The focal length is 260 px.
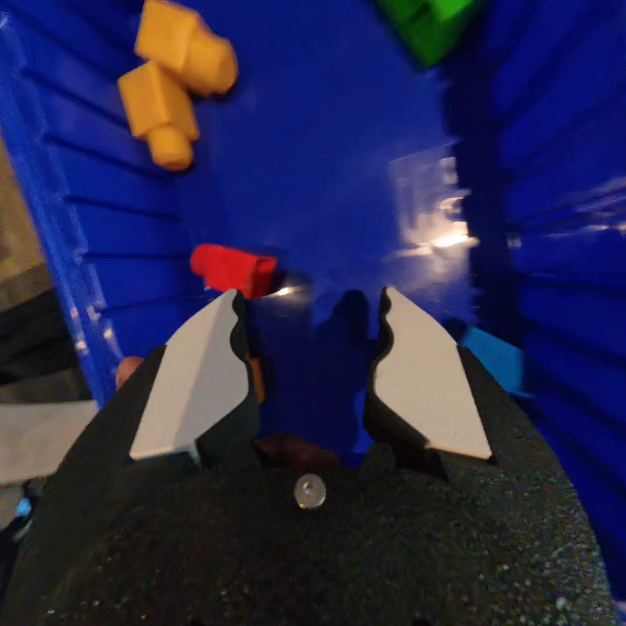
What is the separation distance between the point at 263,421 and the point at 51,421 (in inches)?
53.15

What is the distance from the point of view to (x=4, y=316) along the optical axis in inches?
39.39

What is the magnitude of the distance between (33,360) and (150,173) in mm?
1307

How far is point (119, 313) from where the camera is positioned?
0.529 ft

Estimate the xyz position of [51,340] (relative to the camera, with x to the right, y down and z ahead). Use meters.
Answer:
(-1.007, 0.107, 1.009)

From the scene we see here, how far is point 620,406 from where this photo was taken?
4.50 inches

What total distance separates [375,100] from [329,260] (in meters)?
0.11

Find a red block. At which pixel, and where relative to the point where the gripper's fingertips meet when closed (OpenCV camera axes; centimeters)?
[237, 273], offset (-5.3, -1.7, 4.4)

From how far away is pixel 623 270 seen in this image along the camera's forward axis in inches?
3.97

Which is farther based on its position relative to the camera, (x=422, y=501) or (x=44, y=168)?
(x=44, y=168)

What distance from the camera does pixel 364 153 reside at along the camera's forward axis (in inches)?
7.23

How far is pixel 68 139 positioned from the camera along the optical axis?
14.8 centimetres

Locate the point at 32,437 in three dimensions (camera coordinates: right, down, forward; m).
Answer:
(-1.089, 0.484, 1.019)

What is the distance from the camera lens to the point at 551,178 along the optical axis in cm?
12.7

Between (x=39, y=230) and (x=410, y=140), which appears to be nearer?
(x=39, y=230)

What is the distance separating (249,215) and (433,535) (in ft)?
0.71

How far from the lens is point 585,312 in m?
0.12

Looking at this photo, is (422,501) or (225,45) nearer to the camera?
(422,501)
